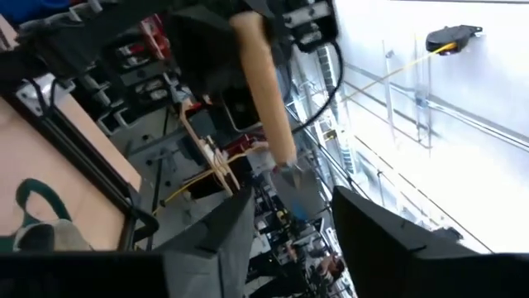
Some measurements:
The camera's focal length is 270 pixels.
Judging by depth from the camera, is the bag at (54, 235) farther or closer than the wooden handle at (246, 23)?
Answer:
farther
Considering only the image's vertical axis, to reach the bag at (54, 235), which way does the wooden handle need to move?
Answer:
down
is the wooden handle left or right of the bag at (54, 235) in this picture?
Answer:
right
